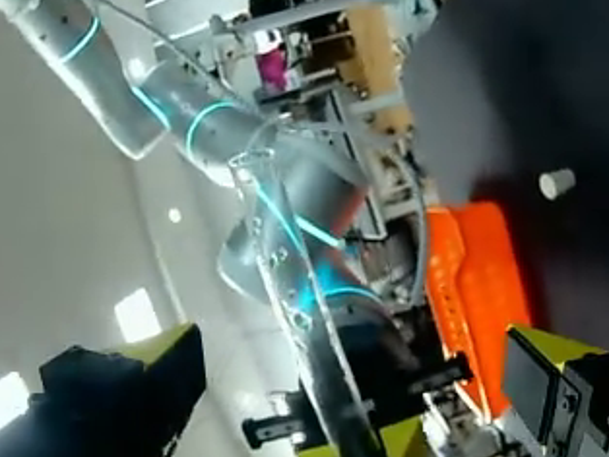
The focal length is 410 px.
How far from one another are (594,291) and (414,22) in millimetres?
2217

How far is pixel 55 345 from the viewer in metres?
2.07

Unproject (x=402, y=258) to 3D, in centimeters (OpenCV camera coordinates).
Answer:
(66.5, 21.3, 276.6)

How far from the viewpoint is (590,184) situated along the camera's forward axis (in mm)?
267

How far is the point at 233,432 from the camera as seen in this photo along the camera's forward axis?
12.804 feet

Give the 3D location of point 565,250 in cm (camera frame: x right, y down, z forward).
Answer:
(24.5, 2.7, 33.6)

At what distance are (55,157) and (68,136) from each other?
0.33 meters

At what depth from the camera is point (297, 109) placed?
475.8 cm

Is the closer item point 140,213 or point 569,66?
point 569,66

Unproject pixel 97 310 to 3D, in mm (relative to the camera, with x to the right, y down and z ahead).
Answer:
(-1485, 619, 2662)

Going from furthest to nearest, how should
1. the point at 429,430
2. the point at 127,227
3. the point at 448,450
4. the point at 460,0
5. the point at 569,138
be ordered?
the point at 127,227
the point at 429,430
the point at 448,450
the point at 460,0
the point at 569,138

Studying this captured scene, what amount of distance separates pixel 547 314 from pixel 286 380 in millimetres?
5573

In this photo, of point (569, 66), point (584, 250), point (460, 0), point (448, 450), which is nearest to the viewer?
point (569, 66)

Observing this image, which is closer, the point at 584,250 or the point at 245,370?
the point at 584,250

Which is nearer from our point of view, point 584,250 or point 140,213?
point 584,250

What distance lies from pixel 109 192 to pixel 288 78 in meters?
2.70

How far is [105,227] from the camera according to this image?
3134 mm

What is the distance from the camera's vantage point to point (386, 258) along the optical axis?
10.408ft

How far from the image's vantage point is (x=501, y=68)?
343 mm

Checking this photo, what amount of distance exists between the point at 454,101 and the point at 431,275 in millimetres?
257

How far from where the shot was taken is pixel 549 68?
266mm

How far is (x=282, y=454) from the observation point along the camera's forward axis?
506.6 cm

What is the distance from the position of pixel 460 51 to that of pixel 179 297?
13.052ft
